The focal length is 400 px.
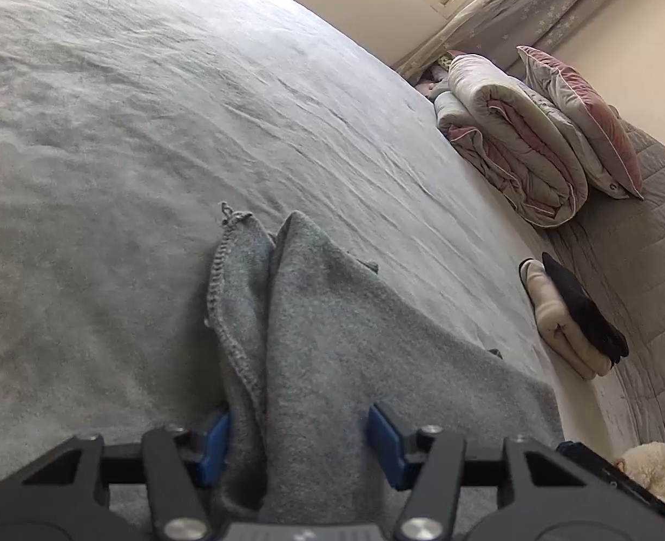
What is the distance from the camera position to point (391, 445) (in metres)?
0.109

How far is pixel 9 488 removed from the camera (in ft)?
0.165

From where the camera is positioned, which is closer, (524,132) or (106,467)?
(106,467)

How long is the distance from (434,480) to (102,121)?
23.5 cm

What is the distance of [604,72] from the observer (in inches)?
60.44

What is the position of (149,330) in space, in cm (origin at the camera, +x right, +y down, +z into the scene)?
(-7.0, 2.2, 14.3)

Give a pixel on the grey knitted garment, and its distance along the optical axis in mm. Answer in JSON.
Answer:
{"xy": [336, 345], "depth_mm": 167}

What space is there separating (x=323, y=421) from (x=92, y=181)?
5.89 inches

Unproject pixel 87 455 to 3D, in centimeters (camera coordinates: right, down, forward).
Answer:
(-5.5, 4.0, 7.2)

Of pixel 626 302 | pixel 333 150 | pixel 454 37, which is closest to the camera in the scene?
pixel 333 150

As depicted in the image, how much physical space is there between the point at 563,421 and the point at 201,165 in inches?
17.70

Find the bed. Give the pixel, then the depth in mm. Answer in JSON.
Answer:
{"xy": [65, 162], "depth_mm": 159}

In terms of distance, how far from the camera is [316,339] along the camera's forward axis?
0.528 feet

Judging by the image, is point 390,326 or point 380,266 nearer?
point 390,326

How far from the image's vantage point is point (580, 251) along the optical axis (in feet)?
3.500

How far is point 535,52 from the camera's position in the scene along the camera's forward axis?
1.229m

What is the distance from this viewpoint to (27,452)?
0.281 ft

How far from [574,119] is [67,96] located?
47.38 inches

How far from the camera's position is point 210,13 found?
0.481m
